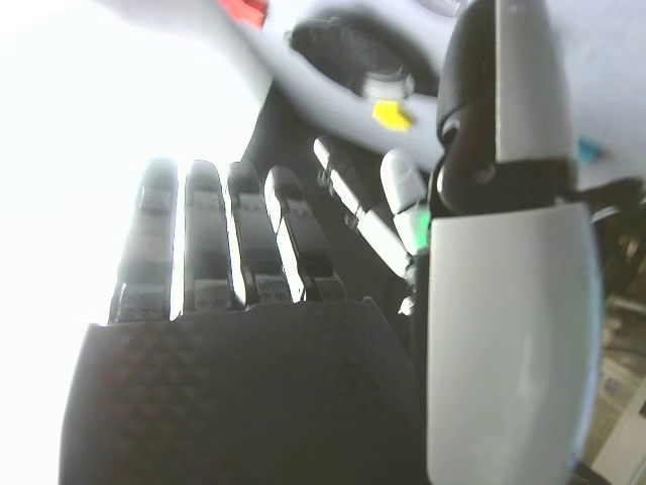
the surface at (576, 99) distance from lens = 294 millimeters
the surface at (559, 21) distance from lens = 219 millimeters
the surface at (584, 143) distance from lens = 353 millimeters
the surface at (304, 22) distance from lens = 402 millimeters
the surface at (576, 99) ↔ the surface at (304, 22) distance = 327 millimeters
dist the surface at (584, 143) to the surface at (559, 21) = 190 millimeters
